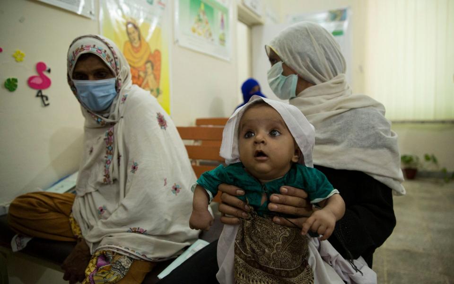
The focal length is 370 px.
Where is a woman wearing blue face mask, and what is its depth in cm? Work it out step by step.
Position in the image: (336, 139)
Endpoints: (297, 24), (371, 264)
Size in the image = √((371 − 297)² + (264 − 24)²) = 251 px
Real size ≈ 70.8 cm
Depth = focal length × real size / size in the image = 370 × 70.8 / 251 = 104.4 cm
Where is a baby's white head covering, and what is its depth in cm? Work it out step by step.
Position in the image: (288, 118)
Endpoints: (222, 132), (313, 128)
Size in the image = √((313 − 222)² + (132 − 128)²) = 91 px
Real size ≈ 21.3 cm
Depth = focal length × real size / size in the image = 370 × 21.3 / 91 = 86.6 cm
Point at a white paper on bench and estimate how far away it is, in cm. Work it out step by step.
Position in the image: (183, 257)
Endpoints: (157, 277), (204, 240)
Size in the image = √((204 − 157)² + (277 − 240)²) = 60 px
Real size ≈ 18.6 cm
Depth = focal length × real size / size in the image = 370 × 18.6 / 60 = 114.7 cm
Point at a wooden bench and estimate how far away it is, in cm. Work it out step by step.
Position in the image: (204, 145)
Endpoints: (203, 118), (213, 200)
Size in the image = √((213 − 203)² + (200 − 118)²) = 83 px
Real size ≈ 41.4 cm
Depth = focal length × real size / size in the image = 370 × 41.4 / 83 = 184.6 cm
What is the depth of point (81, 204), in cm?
127.2
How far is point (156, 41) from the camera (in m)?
2.12
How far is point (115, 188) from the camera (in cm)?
125.1
